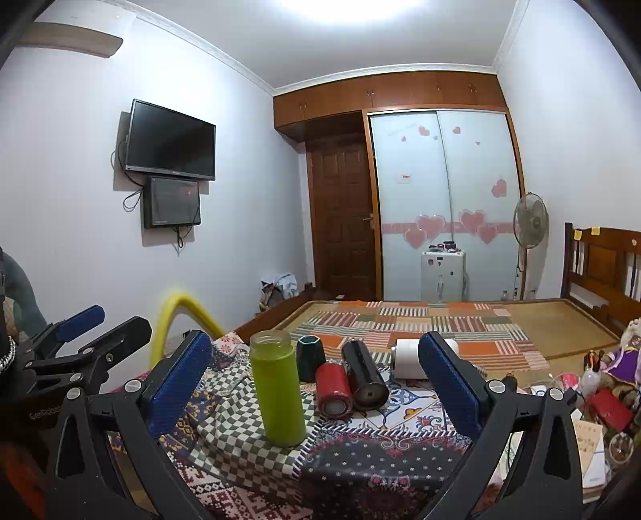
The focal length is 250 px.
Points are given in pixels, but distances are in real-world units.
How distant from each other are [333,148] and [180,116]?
85.10 inches

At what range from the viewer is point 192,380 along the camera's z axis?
3.75 inches

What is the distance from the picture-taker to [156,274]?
1245mm

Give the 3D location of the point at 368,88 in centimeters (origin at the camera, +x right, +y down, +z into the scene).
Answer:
(57.9, -184.8, 205.9)

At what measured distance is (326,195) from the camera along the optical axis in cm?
311.3

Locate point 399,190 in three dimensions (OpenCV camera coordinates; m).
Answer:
(0.827, -0.725, 2.214)

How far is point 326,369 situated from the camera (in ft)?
1.446

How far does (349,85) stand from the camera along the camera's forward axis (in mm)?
2125

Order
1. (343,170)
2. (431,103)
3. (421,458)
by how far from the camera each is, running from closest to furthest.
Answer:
(421,458) < (431,103) < (343,170)

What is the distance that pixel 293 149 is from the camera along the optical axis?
2.996 metres

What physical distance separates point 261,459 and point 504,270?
2.519 meters

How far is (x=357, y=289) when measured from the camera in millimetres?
3123

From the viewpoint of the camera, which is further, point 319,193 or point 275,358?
point 319,193

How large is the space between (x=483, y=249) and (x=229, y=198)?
91.86 inches

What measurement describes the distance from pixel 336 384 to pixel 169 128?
158.8 centimetres

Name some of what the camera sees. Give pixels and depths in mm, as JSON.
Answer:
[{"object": "black cup", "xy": [363, 375], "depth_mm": 401}, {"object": "white cup", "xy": [409, 359], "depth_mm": 433}, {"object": "tall green cup", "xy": [277, 386], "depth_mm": 290}, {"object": "red cup", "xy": [333, 388], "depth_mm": 373}, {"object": "dark green cup", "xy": [311, 357], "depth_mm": 498}]

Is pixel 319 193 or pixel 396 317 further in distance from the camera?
pixel 319 193

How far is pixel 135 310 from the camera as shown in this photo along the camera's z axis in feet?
3.578
